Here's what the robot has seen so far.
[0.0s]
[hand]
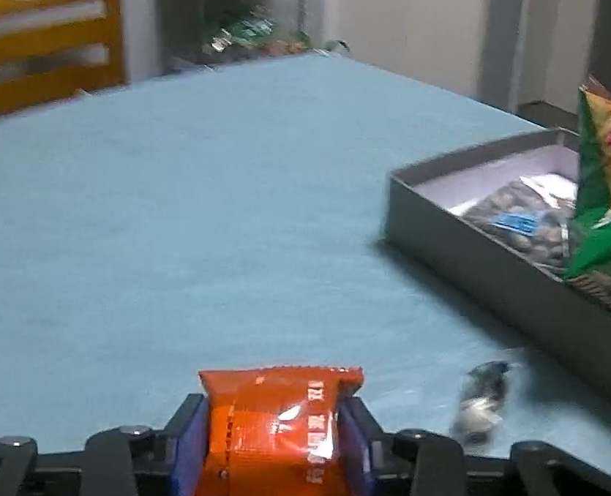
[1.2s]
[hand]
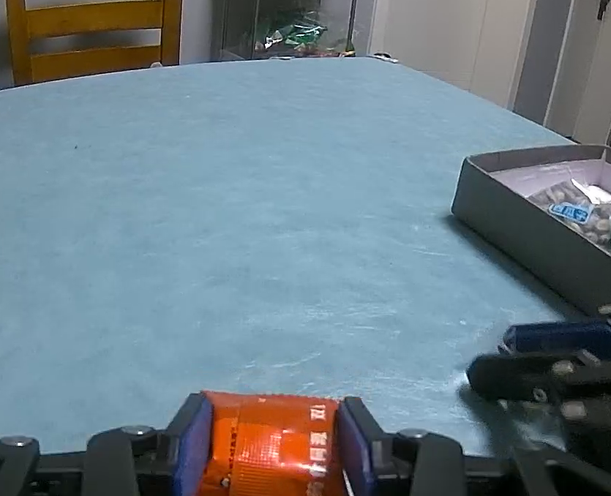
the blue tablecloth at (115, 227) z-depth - 11.2 inches.
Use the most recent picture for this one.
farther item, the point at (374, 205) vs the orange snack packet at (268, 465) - The point at (374, 205).
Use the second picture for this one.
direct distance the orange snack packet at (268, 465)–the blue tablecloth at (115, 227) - 7.6 inches.
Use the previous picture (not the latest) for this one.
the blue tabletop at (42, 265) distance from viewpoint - 10.8 inches.
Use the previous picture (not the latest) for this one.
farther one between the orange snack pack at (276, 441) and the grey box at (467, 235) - The grey box.
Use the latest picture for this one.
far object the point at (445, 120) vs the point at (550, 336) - The point at (445, 120).
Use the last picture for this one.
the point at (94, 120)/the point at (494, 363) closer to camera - The point at (494, 363).
